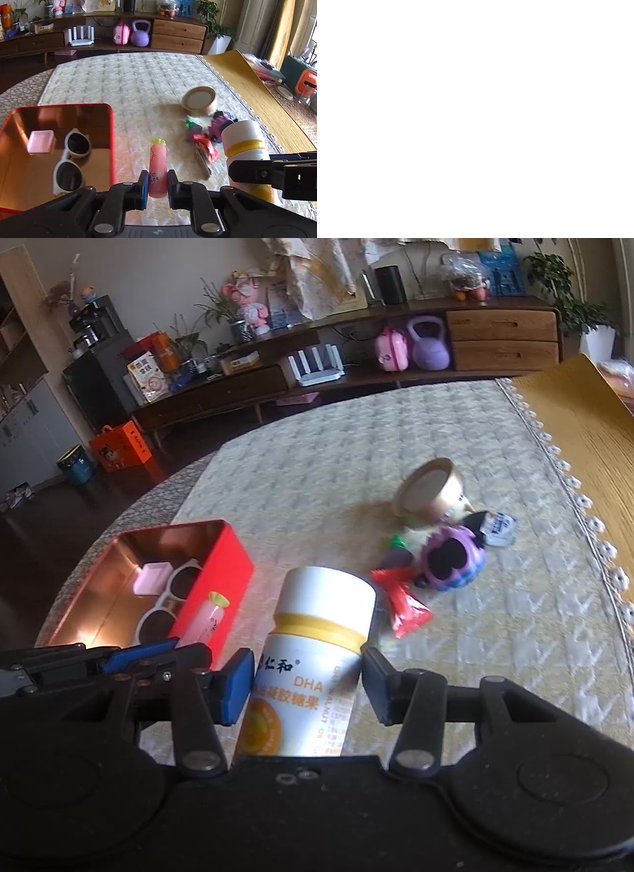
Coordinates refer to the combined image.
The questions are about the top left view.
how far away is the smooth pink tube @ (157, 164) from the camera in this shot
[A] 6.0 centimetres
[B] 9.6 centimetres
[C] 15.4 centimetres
[C]
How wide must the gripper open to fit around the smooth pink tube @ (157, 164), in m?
0.015 metres.
